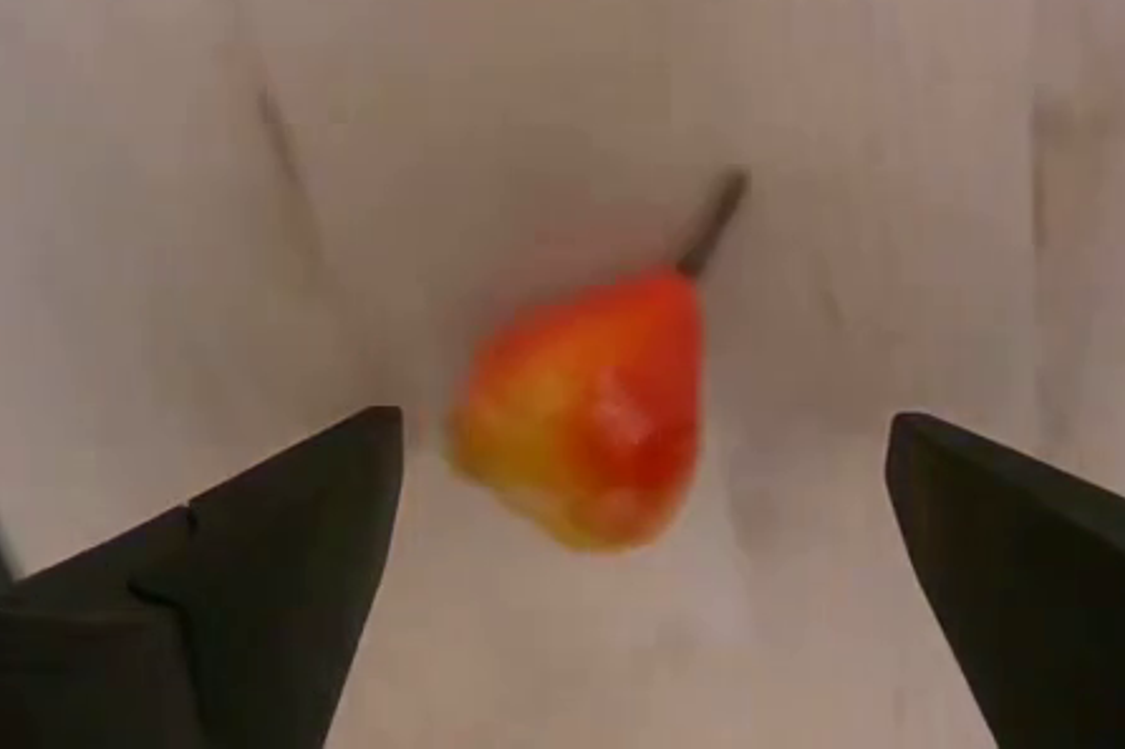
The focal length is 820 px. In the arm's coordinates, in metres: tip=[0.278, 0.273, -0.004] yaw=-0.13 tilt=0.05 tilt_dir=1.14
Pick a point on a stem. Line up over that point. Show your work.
Stem: at (715, 223)
Going straight down, the gripper lands at: (663, 439)
Error right in the picture ≈ 0.005 m
Error up in the picture ≈ 0.028 m
Picture right, in the arm's axes = (cos(yaw), sin(yaw)) = (cos(-0.13), sin(-0.13)) = (0.992, -0.130)
Picture up, in the arm's axes = (-sin(yaw), cos(yaw)) = (0.130, 0.992)
Move = error right × picture right + error up × picture up = 0.005 × (0.992, -0.130) + 0.028 × (0.130, 0.992) = (0.009, 0.027) m
Goal = tip + move = (0.278, 0.273) + (0.009, 0.027) = (0.287, 0.300) m
Distance to move = √(0.009² + 0.027²) = 0.028 m
Already lined up (within 0.02 m)? 0.028 ≥ 0.02, so no
